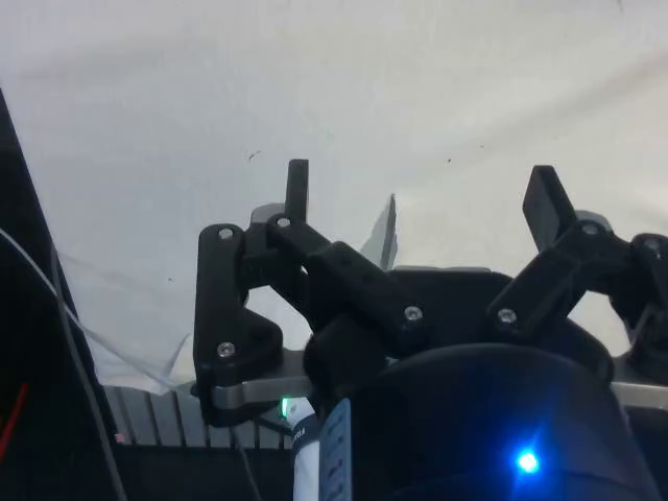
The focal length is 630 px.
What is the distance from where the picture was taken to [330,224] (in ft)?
2.317

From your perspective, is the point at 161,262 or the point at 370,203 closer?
the point at 370,203

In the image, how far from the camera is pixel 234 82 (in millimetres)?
584

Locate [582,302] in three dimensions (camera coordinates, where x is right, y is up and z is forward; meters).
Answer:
(0.307, -0.050, 0.794)

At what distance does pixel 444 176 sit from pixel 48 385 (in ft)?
2.704

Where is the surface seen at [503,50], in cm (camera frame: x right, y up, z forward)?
(14.7, 18.5, 56.1)

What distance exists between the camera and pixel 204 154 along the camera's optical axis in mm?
641

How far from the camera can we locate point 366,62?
570 millimetres

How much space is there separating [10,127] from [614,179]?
60.9 cm

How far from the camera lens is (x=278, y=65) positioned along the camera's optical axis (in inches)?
22.53

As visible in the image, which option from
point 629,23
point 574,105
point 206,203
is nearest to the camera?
point 629,23

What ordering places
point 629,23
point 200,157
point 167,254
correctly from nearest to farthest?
point 629,23
point 200,157
point 167,254

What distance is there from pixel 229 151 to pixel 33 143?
19.2cm

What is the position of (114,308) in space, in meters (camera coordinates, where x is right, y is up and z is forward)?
(-0.283, -0.060, 0.815)

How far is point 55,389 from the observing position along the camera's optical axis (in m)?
1.115

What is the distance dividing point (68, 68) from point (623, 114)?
514mm

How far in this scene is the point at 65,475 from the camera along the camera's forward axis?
1097 mm

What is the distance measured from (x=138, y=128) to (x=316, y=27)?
0.203 meters

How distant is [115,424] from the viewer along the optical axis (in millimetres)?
1017

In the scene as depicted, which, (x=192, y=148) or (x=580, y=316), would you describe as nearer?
(x=192, y=148)

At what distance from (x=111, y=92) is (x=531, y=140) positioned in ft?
1.324

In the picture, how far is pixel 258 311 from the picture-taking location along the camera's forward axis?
0.811 metres

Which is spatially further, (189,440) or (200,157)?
(189,440)
